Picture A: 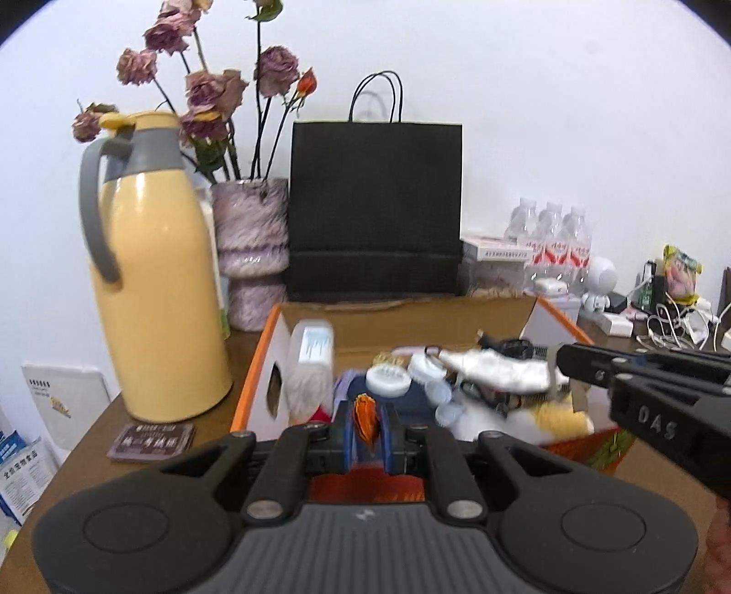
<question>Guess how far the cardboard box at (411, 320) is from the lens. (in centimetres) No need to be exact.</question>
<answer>40</answer>
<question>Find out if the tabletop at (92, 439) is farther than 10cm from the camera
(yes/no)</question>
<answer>Yes.</answer>
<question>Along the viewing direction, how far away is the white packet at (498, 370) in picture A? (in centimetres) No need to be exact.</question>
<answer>24</answer>
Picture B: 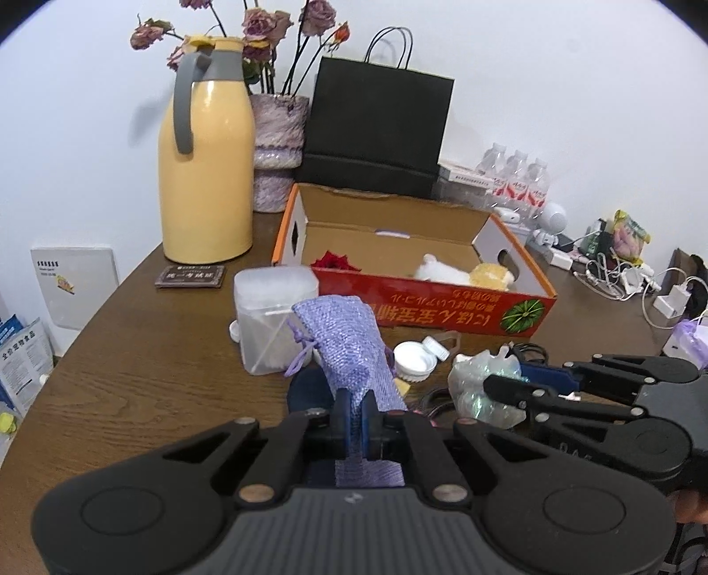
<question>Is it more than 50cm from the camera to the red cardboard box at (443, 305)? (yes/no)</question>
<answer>No.</answer>
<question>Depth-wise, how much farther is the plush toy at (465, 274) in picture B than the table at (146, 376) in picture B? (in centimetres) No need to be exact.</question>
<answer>12</answer>
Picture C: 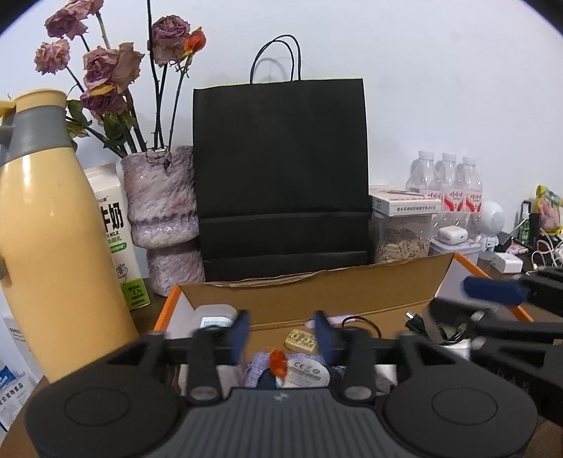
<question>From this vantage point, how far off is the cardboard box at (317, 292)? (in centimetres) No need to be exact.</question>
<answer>27</answer>
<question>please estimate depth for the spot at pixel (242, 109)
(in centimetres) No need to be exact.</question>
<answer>33</answer>
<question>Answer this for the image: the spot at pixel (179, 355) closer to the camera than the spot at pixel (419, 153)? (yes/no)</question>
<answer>Yes.</answer>
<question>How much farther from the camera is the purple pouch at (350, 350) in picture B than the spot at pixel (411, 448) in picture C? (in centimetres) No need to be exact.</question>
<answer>11</answer>
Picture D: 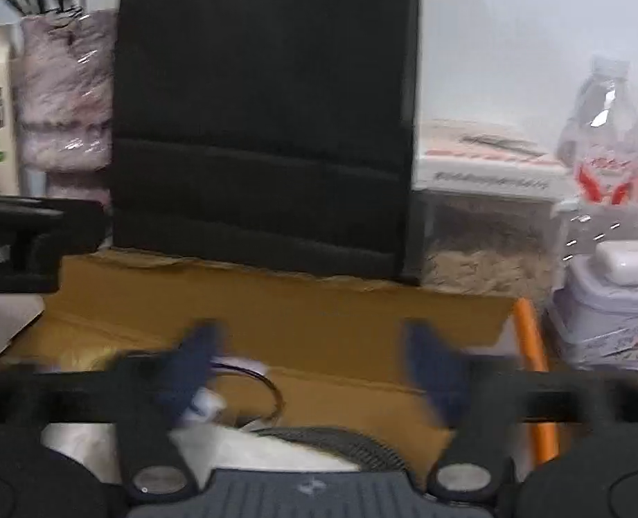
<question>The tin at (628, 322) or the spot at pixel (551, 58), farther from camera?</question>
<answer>spot at pixel (551, 58)</answer>
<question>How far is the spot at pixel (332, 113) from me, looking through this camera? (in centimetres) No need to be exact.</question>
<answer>35</answer>
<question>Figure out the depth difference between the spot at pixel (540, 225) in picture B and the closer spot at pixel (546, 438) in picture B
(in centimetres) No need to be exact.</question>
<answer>57</answer>
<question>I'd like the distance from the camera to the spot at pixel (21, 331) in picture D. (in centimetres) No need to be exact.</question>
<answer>31</answer>
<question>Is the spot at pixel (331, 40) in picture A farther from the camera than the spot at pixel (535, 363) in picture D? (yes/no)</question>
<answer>Yes.</answer>
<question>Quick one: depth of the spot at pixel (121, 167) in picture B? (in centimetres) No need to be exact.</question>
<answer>62</answer>
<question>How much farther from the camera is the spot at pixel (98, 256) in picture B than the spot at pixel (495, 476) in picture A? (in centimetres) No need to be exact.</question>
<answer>66</answer>
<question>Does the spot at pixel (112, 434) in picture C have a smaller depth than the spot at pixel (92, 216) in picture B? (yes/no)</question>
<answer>Yes.</answer>
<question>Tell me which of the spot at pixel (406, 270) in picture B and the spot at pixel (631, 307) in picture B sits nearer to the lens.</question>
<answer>spot at pixel (406, 270) in picture B</answer>
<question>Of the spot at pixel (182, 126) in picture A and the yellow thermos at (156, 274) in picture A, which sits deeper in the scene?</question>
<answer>spot at pixel (182, 126) in picture A</answer>
